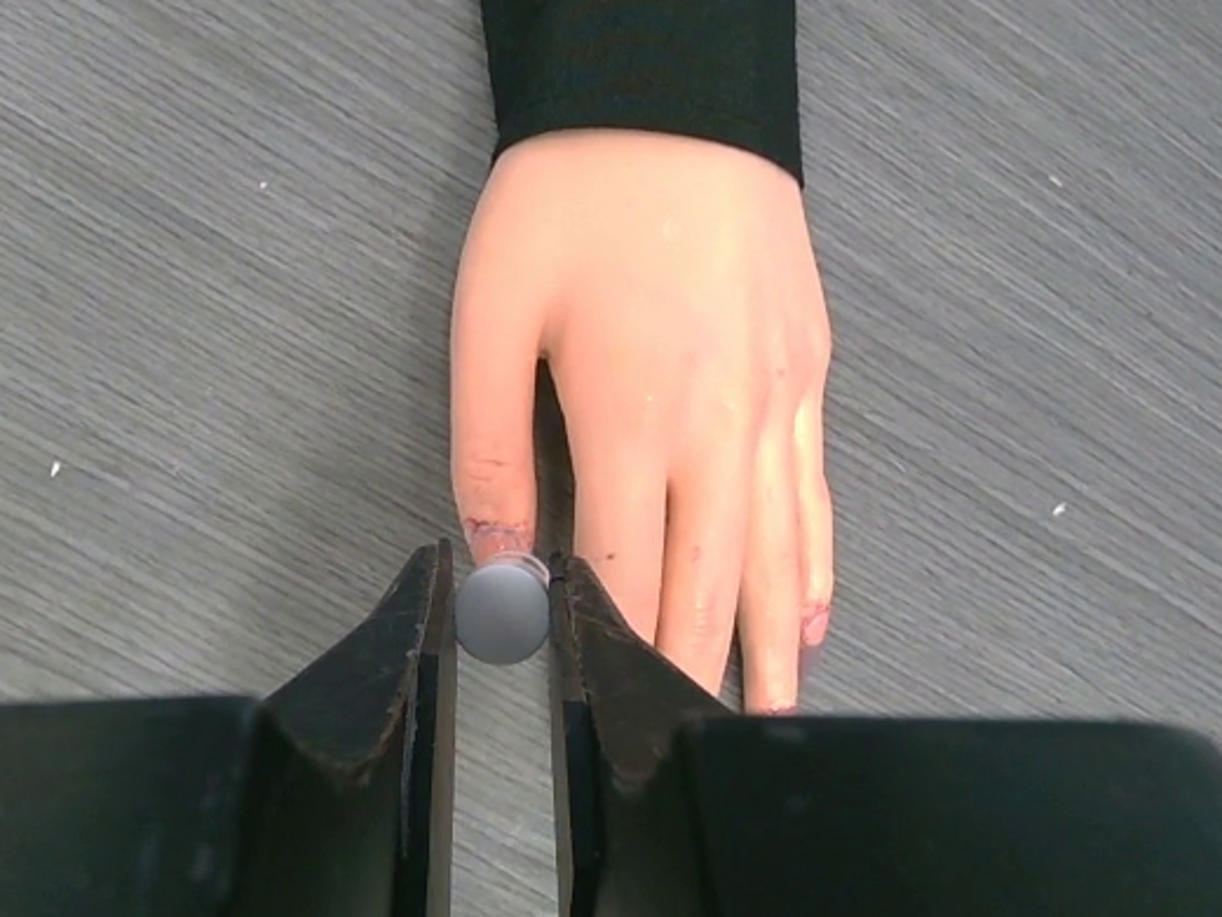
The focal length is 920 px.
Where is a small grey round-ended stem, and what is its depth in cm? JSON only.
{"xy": [505, 599], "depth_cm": 13.4}
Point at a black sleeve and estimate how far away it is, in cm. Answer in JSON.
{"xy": [646, 19], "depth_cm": 17.9}
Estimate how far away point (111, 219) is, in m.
0.202
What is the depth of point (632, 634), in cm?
10.8
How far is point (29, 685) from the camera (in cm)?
19.2
